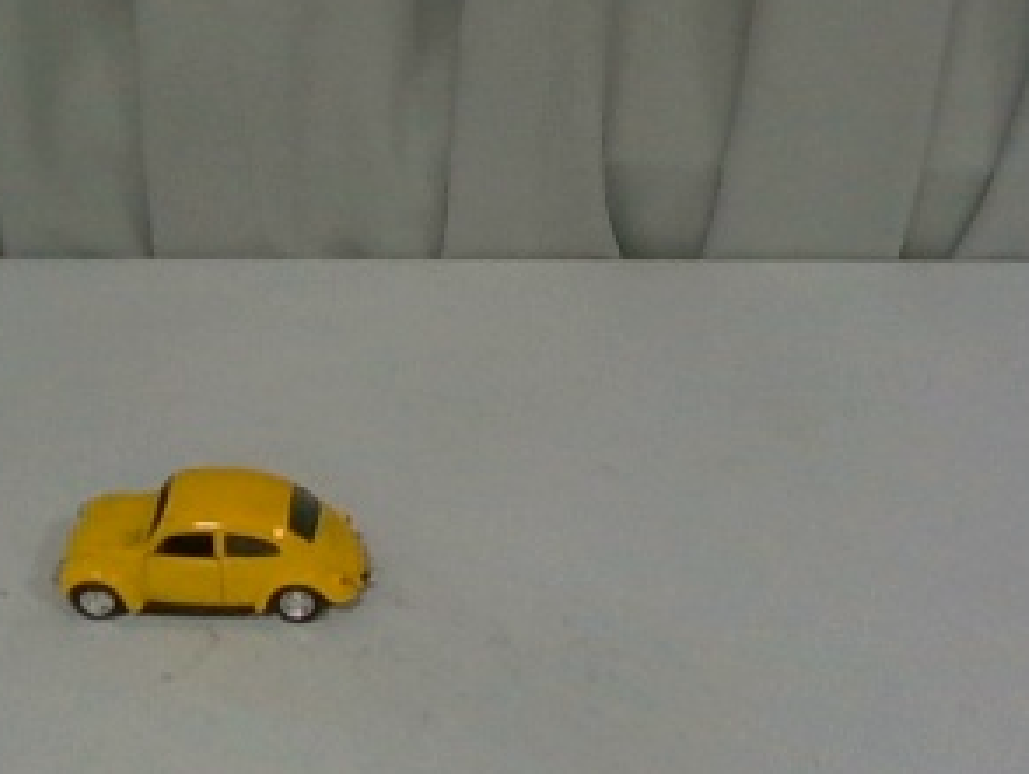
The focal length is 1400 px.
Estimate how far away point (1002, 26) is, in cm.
61.4
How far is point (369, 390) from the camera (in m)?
0.60
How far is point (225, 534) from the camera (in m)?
0.44
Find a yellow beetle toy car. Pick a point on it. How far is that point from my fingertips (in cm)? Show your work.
Where the fingertips would meet: pixel (450, 634), depth ≈ 10.0 cm
Yellow beetle toy car: pixel (236, 541), depth ≈ 43.8 cm
Forward = object depth - fingertip depth = 43.8 - 10.0 = 33.8 cm
Right of the fingertips ≈ -4.1 cm
Down from the fingertips ≈ 4.6 cm
Distance = √(forward² + right² + down²) = √(33.8² + (-4.1)² + 4.6²) = 34.4 cm
